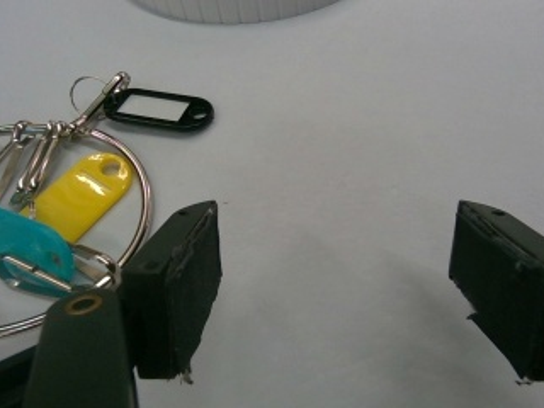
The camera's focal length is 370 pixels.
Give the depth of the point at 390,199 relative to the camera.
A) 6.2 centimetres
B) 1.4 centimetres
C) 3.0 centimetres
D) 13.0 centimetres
D
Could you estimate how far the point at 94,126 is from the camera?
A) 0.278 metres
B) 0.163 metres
B
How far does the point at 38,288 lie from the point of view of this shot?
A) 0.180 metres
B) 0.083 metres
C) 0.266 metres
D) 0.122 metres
D
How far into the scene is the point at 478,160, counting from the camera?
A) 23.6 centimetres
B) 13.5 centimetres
B
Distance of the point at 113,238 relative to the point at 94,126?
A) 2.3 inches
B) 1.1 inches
A
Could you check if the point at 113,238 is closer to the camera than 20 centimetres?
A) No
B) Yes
B
